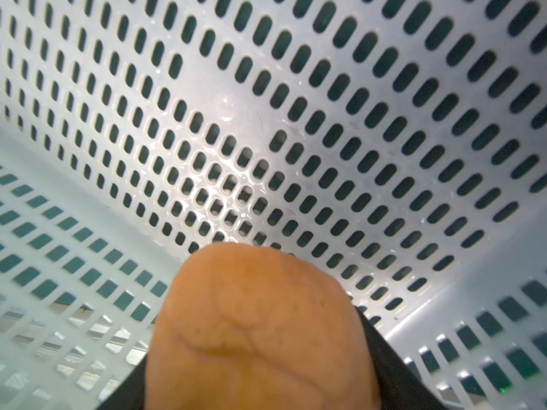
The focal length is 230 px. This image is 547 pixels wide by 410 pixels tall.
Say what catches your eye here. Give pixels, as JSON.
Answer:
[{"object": "loose potato", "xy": [256, 329]}]

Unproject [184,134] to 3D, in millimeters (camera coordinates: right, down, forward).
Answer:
(-49, -36, 122)

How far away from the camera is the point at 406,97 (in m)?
0.101

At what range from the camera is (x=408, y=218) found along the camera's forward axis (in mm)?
123

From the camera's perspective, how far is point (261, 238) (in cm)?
14.4

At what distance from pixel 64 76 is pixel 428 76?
0.606ft

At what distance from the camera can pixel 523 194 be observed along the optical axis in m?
0.110

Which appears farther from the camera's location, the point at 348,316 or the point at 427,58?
the point at 427,58

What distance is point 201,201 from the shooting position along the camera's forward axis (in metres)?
0.139

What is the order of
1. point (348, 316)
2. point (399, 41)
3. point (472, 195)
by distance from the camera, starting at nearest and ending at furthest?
1. point (348, 316)
2. point (399, 41)
3. point (472, 195)

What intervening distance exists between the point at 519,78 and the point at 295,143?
0.092 meters

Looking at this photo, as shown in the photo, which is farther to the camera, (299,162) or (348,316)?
(299,162)

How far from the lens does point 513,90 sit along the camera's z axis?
96 millimetres

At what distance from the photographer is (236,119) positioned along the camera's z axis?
0.115 metres

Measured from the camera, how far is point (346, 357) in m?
0.064

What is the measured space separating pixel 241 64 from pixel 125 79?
0.213 feet

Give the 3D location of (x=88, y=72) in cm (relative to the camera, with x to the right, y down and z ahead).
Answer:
(-10.1, -6.7, 11.8)

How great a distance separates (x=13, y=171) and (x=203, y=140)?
12.9 cm
